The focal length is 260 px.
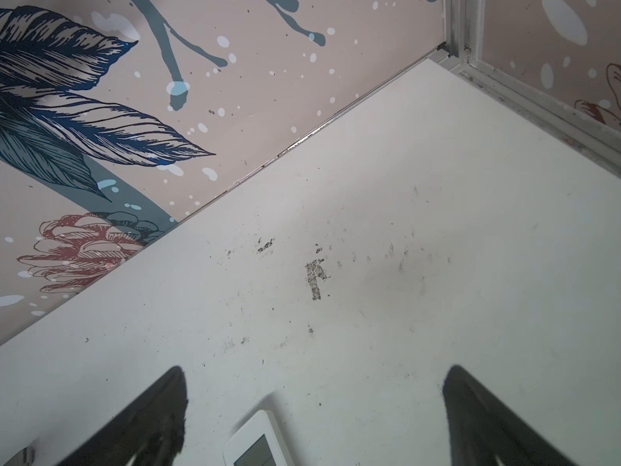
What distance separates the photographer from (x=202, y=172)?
0.46 meters

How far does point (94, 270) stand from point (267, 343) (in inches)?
17.99

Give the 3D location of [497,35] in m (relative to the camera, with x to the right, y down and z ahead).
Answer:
(0.264, -0.261, 0.358)

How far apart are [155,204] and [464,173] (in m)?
0.49

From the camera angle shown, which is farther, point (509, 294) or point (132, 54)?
point (132, 54)

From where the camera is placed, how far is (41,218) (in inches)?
17.29

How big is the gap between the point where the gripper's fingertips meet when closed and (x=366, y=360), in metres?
0.17

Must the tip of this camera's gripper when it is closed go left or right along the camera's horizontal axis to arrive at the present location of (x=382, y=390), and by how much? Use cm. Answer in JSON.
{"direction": "right", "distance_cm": 6.1}

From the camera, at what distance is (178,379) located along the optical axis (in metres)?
0.09

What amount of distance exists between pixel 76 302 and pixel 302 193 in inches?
18.64

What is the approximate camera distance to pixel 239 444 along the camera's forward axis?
0.24 m

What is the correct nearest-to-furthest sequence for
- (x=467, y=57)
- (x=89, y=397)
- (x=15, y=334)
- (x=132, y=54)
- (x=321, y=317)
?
(x=321, y=317) → (x=132, y=54) → (x=89, y=397) → (x=467, y=57) → (x=15, y=334)

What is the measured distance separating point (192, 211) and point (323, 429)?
413 mm

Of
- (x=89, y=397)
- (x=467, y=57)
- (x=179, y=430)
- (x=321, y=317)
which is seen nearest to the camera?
(x=179, y=430)

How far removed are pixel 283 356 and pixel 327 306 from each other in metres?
0.07

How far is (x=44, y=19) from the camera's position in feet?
0.95

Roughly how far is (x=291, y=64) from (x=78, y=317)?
0.54m

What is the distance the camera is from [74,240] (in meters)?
0.48

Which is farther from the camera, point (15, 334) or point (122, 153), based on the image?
point (15, 334)

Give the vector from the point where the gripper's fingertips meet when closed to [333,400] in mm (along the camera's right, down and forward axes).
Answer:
(20, 92, 143)

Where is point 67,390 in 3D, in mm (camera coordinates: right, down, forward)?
(-356, 217, 396)

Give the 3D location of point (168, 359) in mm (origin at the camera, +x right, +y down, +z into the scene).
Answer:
(-181, 151, 342)

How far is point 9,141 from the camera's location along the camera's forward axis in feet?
1.17

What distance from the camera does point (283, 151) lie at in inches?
18.66

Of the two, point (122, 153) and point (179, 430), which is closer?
point (179, 430)

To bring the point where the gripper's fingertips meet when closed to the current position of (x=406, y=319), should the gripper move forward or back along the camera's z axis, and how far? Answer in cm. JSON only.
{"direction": "forward", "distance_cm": 14.7}

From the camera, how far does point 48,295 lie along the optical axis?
21.43 inches
